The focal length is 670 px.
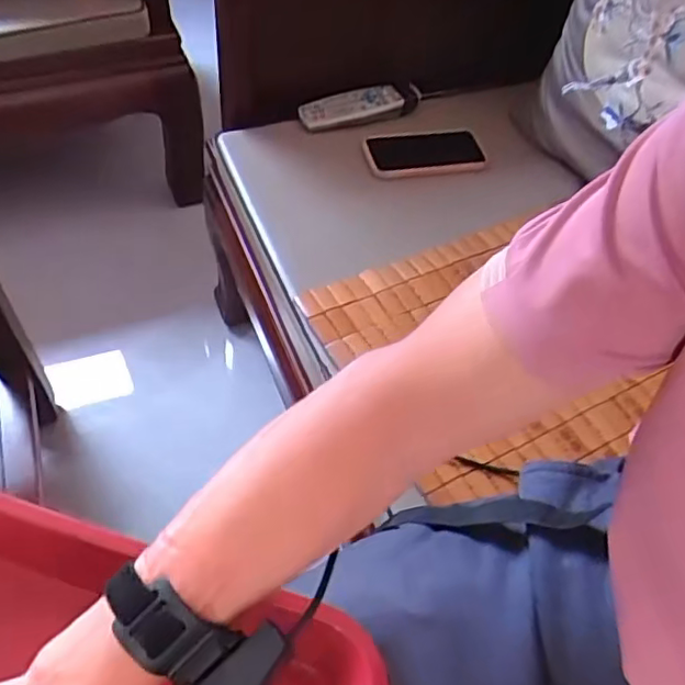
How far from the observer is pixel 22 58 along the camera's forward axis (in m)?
1.094

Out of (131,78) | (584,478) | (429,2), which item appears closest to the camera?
(584,478)

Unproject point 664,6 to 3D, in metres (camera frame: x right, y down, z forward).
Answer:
(0.364, -0.380, 0.751)

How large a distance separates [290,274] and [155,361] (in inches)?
18.23

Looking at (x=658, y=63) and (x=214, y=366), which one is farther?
(x=214, y=366)

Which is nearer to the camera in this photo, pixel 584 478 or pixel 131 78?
pixel 584 478

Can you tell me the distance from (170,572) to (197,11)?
7.439ft

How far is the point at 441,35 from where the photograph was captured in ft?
3.551

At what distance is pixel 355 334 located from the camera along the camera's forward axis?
2.330 feet

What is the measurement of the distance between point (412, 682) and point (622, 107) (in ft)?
2.314

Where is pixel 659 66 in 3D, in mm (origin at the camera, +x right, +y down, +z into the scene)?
(370, -322, 777)

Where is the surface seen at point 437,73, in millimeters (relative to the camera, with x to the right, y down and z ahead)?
(169, -480, 1186)

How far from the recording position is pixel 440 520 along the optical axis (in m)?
0.522

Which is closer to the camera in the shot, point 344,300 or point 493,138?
point 344,300

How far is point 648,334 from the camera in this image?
29.1 cm

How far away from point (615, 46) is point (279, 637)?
2.581 ft

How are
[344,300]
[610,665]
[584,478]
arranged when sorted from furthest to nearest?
1. [344,300]
2. [584,478]
3. [610,665]

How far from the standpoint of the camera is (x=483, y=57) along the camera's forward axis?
3.761 ft

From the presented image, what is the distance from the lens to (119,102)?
1262 millimetres

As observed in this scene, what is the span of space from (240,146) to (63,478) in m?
0.574

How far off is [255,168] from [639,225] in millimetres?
694

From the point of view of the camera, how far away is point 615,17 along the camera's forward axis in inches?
31.98

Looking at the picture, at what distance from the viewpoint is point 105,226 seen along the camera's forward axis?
1391 millimetres
